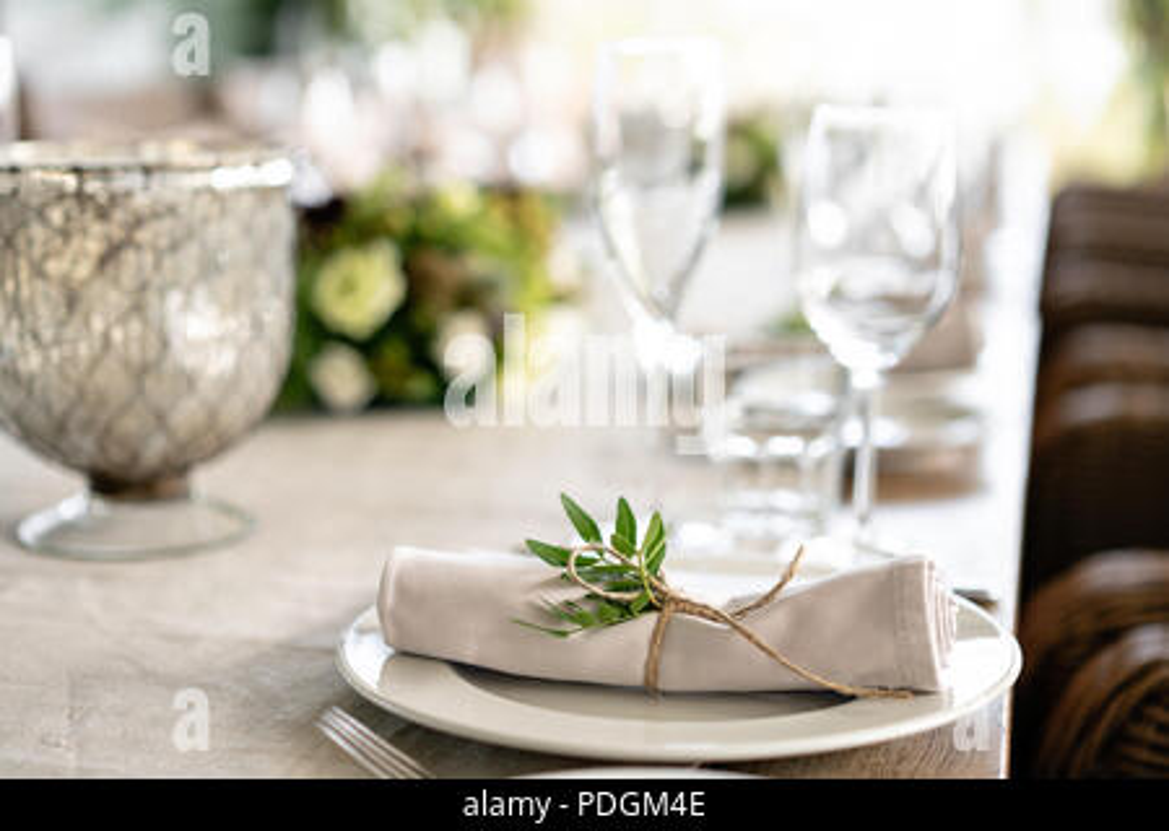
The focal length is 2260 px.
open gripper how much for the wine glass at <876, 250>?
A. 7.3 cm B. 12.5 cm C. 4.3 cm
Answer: A. 7.3 cm
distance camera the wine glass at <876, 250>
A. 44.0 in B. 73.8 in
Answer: A. 44.0 in
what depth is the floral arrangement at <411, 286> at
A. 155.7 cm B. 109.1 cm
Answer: A. 155.7 cm
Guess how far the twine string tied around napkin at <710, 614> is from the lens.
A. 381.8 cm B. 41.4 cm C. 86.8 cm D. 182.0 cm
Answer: C. 86.8 cm
